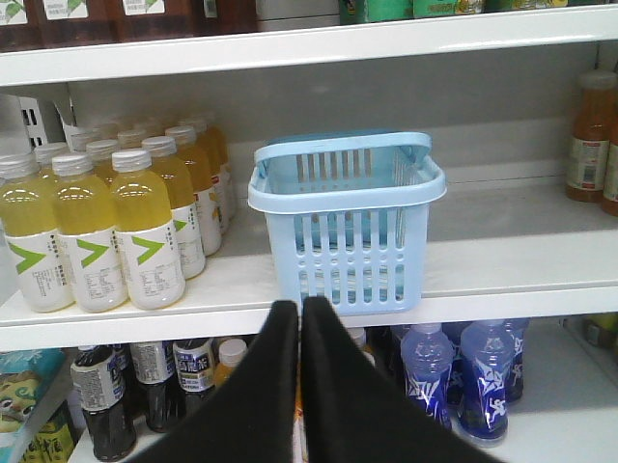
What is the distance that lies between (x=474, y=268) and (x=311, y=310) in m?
0.545

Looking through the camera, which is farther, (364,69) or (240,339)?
(364,69)

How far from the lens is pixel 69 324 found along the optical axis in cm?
56.2

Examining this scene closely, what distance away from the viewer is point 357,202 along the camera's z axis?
0.446m

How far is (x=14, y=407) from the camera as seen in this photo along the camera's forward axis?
72.8 cm

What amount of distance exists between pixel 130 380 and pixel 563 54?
0.877m

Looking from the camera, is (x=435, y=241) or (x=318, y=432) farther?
(x=435, y=241)

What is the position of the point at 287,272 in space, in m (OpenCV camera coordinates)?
(-0.010, 0.063, 0.497)

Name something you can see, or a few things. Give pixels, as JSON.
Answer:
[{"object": "basket", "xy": [348, 184]}]

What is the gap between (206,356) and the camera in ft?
2.324

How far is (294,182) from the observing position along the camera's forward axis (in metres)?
0.704

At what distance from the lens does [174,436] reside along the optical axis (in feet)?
0.210

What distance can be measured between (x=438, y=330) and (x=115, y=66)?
52.1 cm

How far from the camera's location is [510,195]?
2.705 feet

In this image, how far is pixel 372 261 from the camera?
0.486 m

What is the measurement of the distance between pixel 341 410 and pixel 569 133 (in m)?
0.908

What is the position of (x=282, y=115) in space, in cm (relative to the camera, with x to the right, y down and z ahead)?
(-2.5, -16.8, 82.9)
